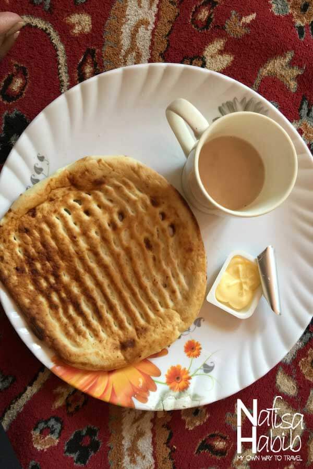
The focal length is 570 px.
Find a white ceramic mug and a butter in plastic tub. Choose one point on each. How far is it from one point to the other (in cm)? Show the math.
White ceramic mug: at (251, 134), depth ≈ 44.6 cm
Butter in plastic tub: at (237, 285), depth ≈ 47.3 cm
Difference across the image ≈ 12.2 cm
Depth difference = 47.3 − 44.6 = 2.7 cm
Total distance = √(difference across the image² + depth difference²) = √(12.2² + 2.7²) = 12.5 cm
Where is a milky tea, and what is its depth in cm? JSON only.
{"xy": [231, 171], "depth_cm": 45.9}
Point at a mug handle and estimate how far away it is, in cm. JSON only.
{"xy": [180, 120], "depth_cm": 44.4}
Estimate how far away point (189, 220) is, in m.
0.46
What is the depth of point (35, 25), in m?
0.50
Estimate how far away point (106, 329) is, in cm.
45.8
